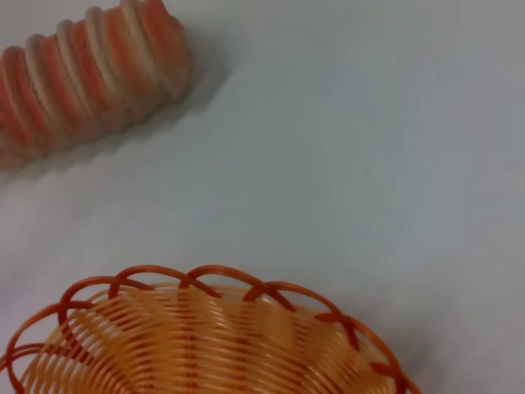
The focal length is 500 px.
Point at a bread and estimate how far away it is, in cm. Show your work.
Location: (81, 66)
Edge pixels: (64, 20), (104, 135)
Span in the image = √((104 − 64)² + (135 − 20)²) = 122 px
True span ≈ 6.3 cm
Depth = focal length × true span ÷ span in the image = 500 × 6.3 ÷ 122 = 25.8 cm
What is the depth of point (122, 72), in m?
0.254
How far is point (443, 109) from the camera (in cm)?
24.2
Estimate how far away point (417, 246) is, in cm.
22.4
